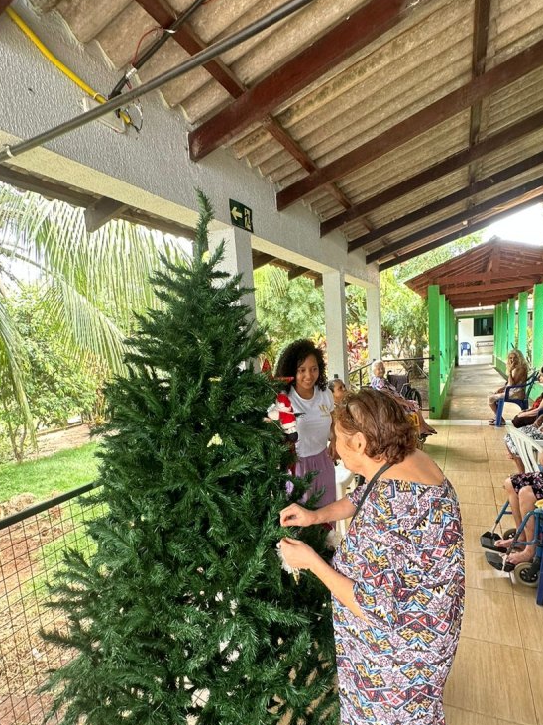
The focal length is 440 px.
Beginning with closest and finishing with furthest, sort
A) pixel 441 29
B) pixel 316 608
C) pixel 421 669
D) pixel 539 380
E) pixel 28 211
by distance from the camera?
pixel 421 669
pixel 316 608
pixel 441 29
pixel 28 211
pixel 539 380

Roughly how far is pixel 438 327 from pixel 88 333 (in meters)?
6.90

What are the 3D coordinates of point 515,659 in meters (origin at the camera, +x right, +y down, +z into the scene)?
(1.21, 1.48, 2.02)

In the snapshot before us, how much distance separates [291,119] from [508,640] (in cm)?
333

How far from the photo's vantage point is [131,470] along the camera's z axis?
1.11 metres

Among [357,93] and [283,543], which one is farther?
[357,93]

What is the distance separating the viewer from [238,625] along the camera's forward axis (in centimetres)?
103

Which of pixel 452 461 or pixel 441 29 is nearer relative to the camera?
pixel 441 29

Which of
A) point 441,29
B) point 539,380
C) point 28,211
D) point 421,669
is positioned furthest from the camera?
point 539,380

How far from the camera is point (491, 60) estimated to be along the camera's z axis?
3.21m

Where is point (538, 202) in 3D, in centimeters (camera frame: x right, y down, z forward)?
(470, -273, 809)

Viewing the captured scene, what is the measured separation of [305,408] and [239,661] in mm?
1747

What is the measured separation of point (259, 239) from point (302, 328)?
8.46 meters

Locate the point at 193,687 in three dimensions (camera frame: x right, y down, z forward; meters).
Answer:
(-0.21, 0.89, 1.10)

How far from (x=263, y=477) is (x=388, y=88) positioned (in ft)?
9.47

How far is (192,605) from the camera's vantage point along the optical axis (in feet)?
3.57

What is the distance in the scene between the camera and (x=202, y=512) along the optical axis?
3.60ft

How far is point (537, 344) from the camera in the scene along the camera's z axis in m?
8.60

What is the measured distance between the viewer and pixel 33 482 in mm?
9088

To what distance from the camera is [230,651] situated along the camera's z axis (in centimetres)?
112

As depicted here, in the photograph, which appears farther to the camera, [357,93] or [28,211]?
[28,211]

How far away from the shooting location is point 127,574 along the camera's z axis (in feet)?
3.55

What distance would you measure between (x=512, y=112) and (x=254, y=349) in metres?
4.29
